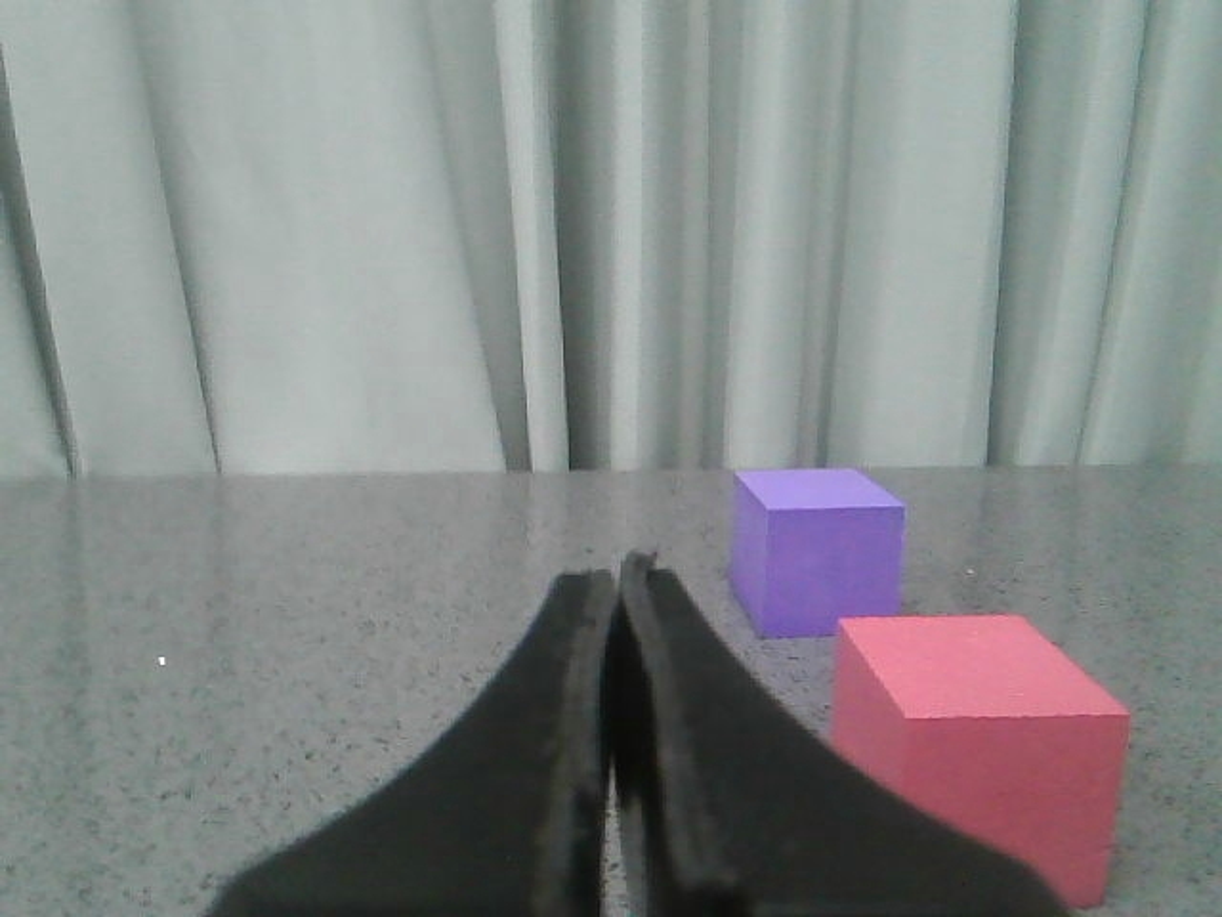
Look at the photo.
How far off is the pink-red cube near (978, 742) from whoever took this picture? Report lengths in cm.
24.1 centimeters
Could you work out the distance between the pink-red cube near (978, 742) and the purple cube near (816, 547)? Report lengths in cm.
16.4 centimeters
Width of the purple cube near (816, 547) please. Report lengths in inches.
3.2 inches
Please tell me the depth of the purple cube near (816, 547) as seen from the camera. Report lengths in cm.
40.2 centimeters
